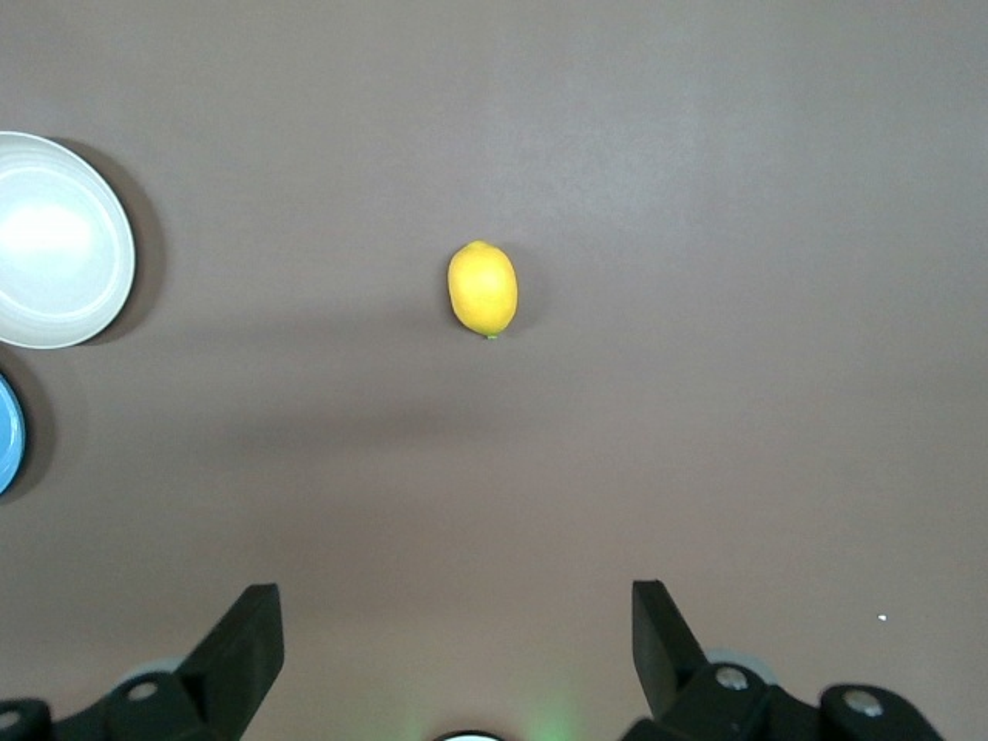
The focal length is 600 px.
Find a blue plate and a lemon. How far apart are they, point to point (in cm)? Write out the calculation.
Blue plate: pixel (11, 417), depth ≈ 58.4 cm
Lemon: pixel (482, 270), depth ≈ 52.6 cm
Gap in the image plane ≈ 48.5 cm
Depth gap = 58.4 − 52.6 = 5.8 cm
Distance = √(gap in the image plane² + depth gap²) = √(48.5² + 5.8²) = 48.8 cm
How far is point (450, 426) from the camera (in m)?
0.609
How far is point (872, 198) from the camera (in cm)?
56.1
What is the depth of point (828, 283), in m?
0.579
